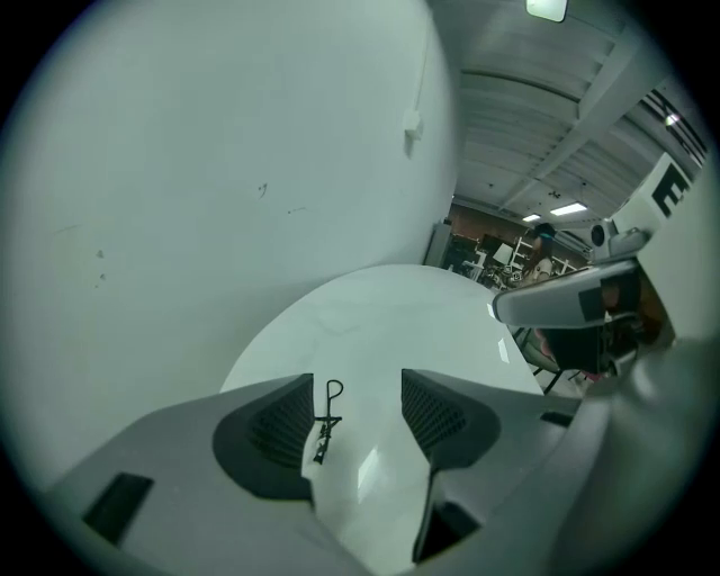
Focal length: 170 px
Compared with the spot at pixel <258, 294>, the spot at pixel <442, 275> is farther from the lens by 53.1 cm.
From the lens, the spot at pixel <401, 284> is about 57.3 cm away.
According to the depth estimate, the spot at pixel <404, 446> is 14.3 cm from the camera.
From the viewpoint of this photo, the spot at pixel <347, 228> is 46.3 cm away.
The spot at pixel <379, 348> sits 27.9 cm from the camera.
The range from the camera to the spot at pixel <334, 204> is 38.4 cm.
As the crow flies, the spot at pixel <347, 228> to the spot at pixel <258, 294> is 29.0 cm.
